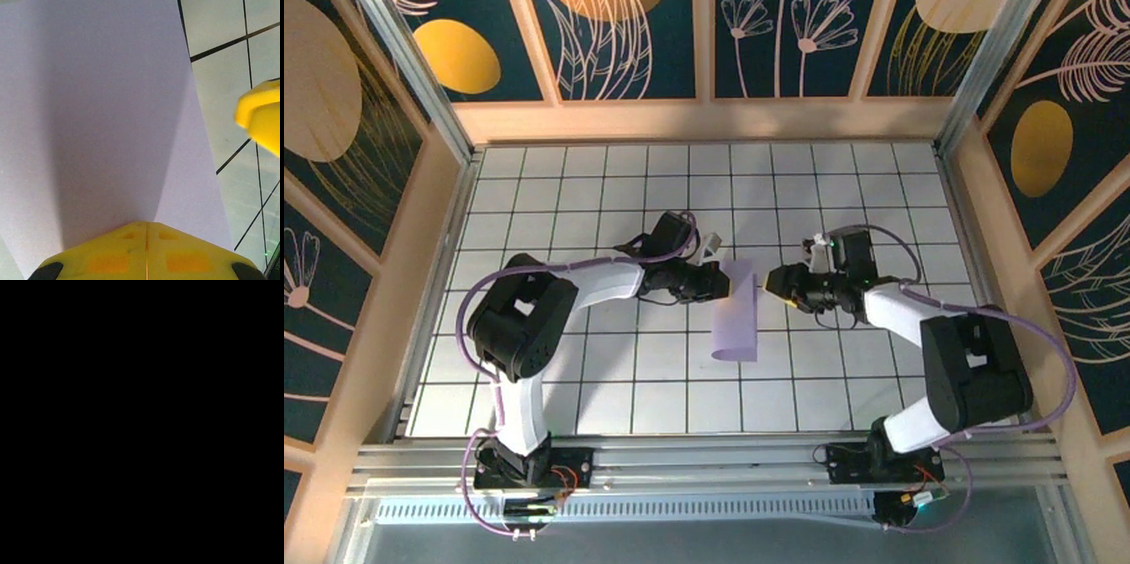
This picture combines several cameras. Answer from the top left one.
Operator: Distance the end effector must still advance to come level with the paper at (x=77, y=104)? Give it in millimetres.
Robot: 49
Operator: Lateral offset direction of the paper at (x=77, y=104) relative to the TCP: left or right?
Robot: left
